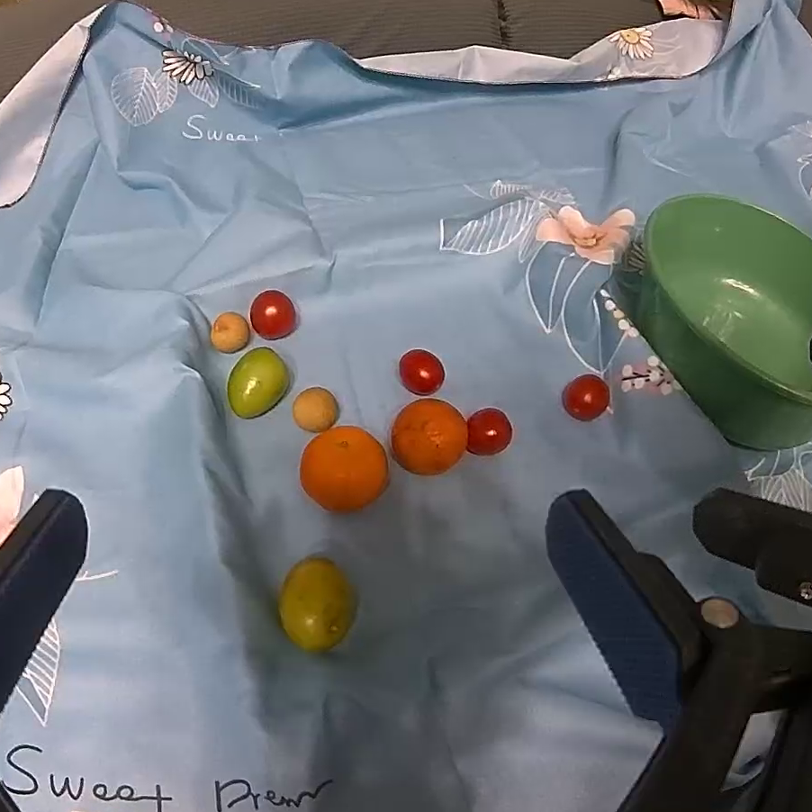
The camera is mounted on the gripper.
Prompt: If you guide a person facing the camera toward the green fruit seen at (x=258, y=381) by clock directions, with 12 straight ahead, is it closer to 3 o'clock or 9 o'clock?
A. 3 o'clock
B. 9 o'clock
Response: A.

Prompt: Could the gripper sweep through the whole right half of the photo and hit the part of the green bowl seen at (x=738, y=292)?
A. yes
B. no
Response: A.

